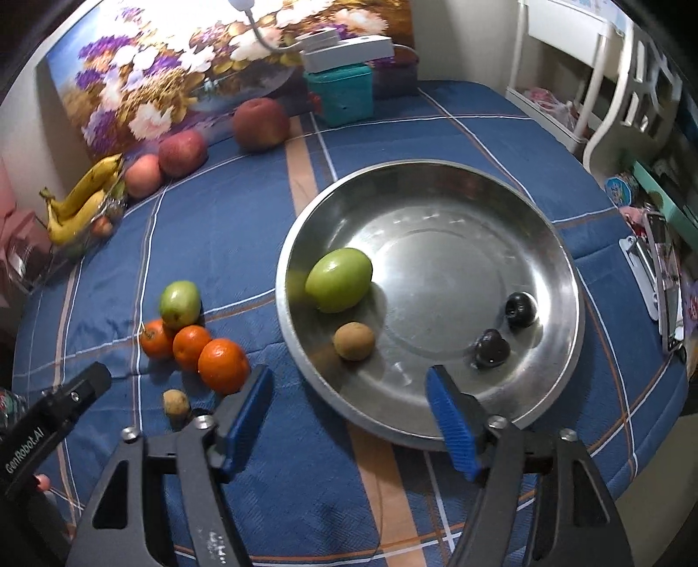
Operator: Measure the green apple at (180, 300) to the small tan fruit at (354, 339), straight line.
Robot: ~14 cm
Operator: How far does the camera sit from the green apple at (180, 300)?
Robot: ~18 cm
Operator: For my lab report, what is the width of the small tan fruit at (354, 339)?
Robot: ~3 cm
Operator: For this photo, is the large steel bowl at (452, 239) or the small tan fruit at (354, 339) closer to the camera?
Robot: the small tan fruit
